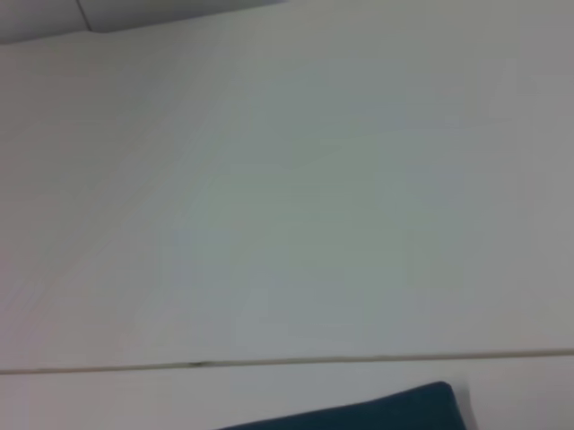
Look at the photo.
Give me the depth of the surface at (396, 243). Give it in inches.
approximately 15.1 in
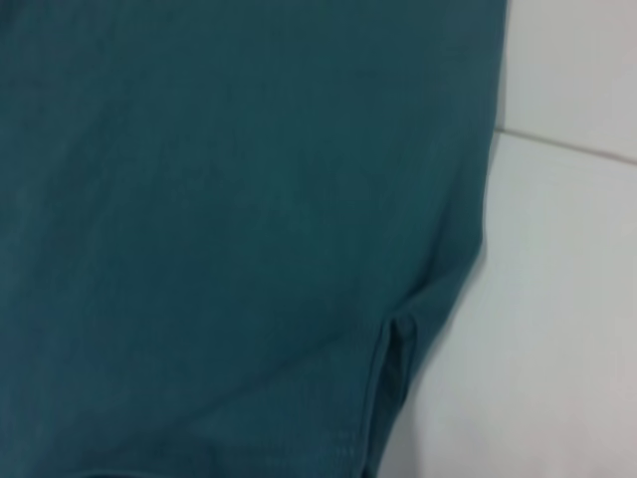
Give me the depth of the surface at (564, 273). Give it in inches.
approximately 10.1 in
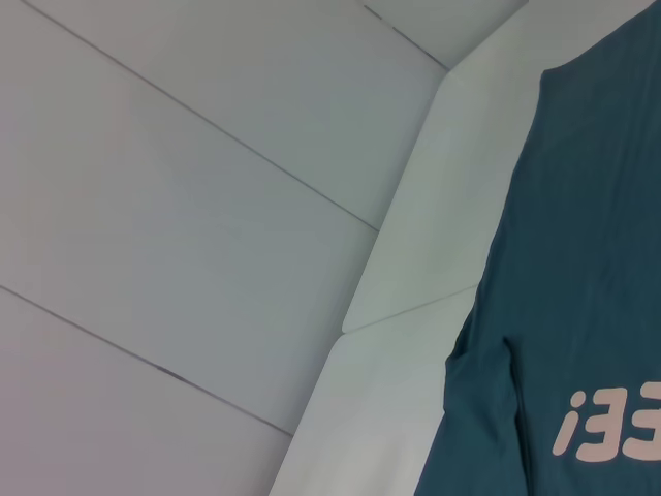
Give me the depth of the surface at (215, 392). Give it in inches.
approximately 37.4 in
